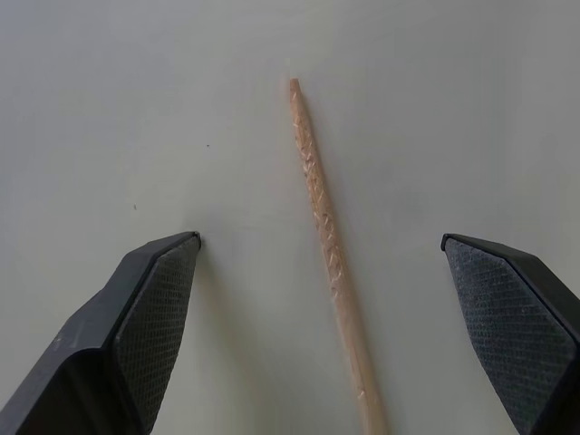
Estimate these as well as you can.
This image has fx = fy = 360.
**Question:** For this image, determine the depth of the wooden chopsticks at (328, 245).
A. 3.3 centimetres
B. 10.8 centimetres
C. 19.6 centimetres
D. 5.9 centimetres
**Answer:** B

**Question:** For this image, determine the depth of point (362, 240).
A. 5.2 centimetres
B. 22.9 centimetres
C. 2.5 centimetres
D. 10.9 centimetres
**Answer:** D

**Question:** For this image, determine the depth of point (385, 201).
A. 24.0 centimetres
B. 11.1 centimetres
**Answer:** B

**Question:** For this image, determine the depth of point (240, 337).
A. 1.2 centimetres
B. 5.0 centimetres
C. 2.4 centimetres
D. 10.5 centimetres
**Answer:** D

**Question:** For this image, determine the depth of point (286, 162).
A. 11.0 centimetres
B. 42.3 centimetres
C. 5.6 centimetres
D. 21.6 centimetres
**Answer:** A

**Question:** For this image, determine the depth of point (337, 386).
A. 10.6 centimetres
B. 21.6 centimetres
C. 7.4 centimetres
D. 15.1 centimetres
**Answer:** A

